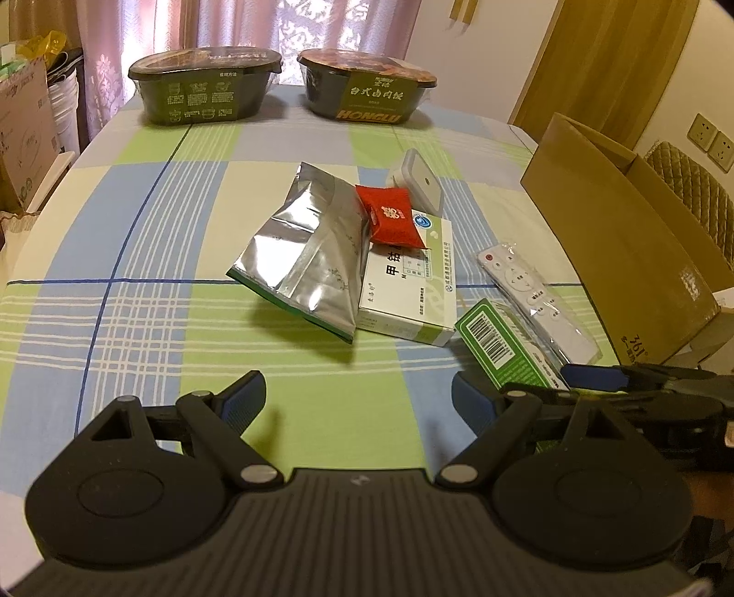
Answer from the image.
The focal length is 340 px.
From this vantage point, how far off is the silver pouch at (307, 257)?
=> About 20.4 centimetres.
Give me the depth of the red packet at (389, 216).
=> The camera is 25.6 centimetres from the red packet at (389, 216).
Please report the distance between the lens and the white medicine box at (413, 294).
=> About 23.8 centimetres from the camera.
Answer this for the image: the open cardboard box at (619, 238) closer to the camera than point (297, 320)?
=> No
